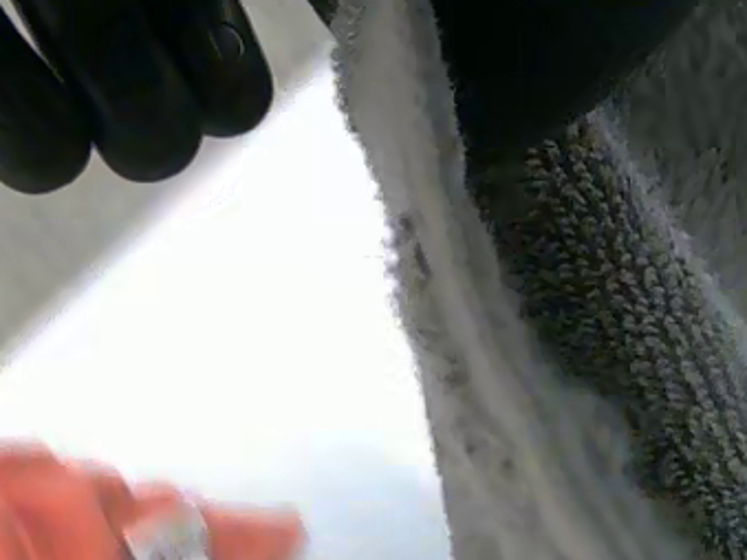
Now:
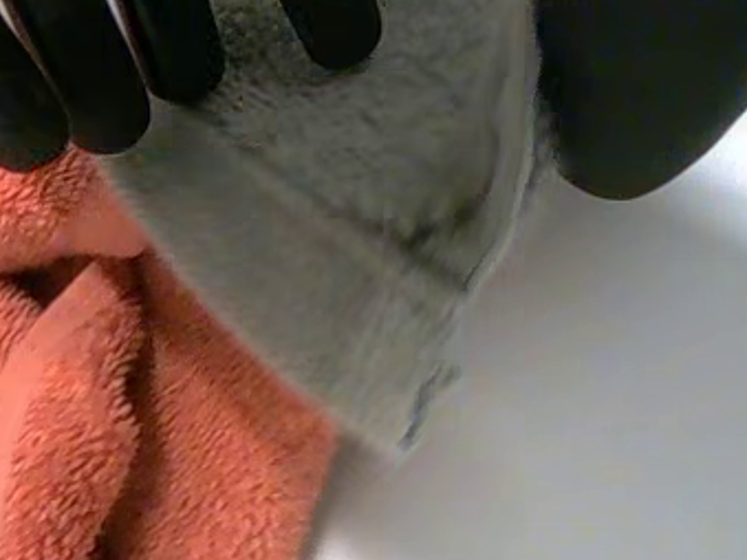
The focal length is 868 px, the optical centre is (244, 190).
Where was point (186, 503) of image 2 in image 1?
out of view
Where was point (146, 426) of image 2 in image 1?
out of view
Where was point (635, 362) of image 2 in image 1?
out of view
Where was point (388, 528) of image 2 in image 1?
out of view
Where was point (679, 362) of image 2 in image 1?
out of view
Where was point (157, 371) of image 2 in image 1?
out of view
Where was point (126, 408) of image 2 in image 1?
out of view
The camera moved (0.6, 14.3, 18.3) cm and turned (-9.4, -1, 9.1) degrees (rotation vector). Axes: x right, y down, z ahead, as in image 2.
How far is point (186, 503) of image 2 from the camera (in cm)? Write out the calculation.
In image 1: out of view, so can't triangulate
Depth by eye ≈ 15.7 cm
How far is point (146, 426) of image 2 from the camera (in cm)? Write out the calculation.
In image 1: out of view, so can't triangulate
Depth by eye ≈ 16.5 cm
